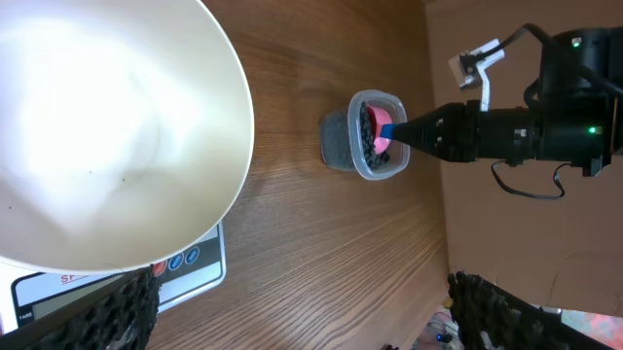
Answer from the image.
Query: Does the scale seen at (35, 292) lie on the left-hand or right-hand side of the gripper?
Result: left
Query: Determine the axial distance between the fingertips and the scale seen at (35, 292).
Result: 0.067 metres
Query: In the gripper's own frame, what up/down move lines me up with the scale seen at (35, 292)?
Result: 0.074 metres down
